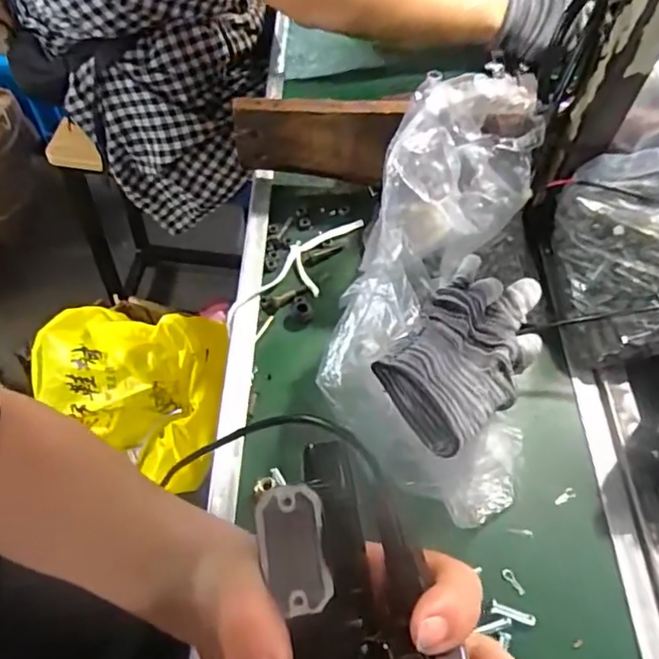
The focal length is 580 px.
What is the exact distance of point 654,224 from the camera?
0.443m

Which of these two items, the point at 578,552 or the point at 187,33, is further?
the point at 187,33

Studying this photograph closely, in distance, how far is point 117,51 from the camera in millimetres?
682

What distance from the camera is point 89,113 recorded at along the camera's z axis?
0.739 metres

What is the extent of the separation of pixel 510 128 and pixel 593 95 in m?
0.064

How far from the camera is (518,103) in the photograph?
18.94 inches

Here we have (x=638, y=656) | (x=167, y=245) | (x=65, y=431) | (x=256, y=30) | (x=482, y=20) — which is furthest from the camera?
(x=167, y=245)

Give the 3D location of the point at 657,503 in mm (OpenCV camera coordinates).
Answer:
(221, 117, 402)

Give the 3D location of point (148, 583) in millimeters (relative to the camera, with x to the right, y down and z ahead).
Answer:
(-78, 109, 247)

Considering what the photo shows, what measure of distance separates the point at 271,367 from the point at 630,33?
343 mm

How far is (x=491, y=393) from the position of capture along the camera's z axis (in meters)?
0.371

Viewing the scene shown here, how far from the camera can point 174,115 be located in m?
0.713

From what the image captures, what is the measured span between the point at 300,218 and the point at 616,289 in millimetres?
267

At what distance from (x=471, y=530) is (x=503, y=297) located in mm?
172

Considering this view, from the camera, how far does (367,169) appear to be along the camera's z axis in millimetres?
553

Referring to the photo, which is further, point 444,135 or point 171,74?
point 171,74

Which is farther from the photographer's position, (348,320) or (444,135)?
(444,135)

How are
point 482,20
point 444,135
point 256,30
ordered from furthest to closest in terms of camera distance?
point 256,30 → point 482,20 → point 444,135

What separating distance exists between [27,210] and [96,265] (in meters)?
0.201

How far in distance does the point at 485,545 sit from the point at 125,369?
55.1 cm

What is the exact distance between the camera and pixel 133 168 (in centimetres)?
78.5

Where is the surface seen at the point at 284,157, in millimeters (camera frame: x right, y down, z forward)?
(-42, -157, 529)

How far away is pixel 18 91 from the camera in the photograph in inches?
56.21
